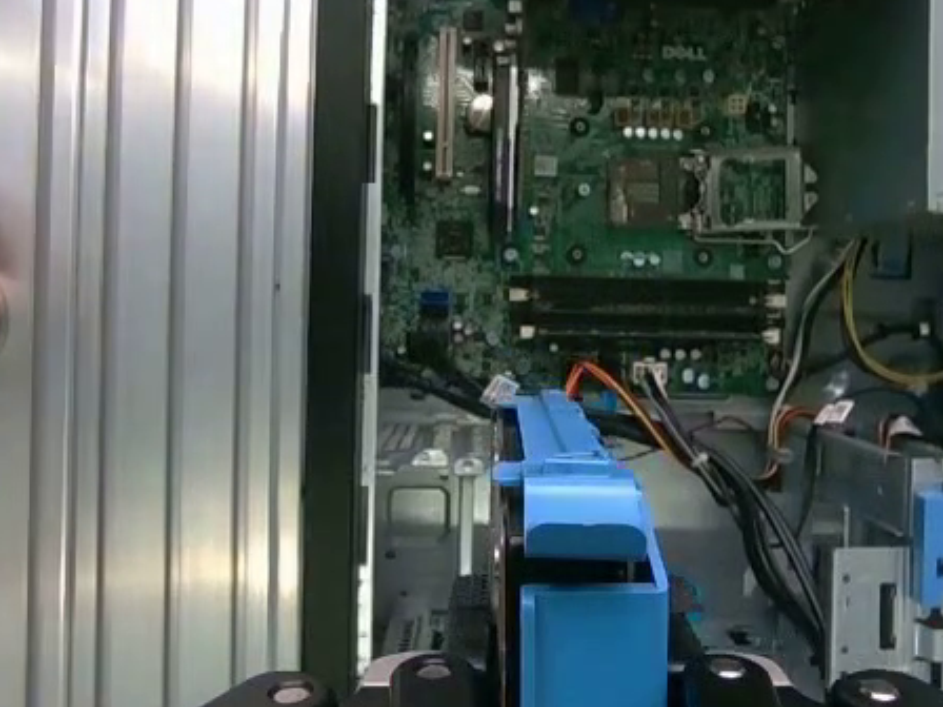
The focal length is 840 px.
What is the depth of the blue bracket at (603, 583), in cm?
12.7
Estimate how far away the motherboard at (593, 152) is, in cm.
49.5
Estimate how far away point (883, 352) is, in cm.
50.6
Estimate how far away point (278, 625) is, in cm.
49.5
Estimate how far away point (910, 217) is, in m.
0.38
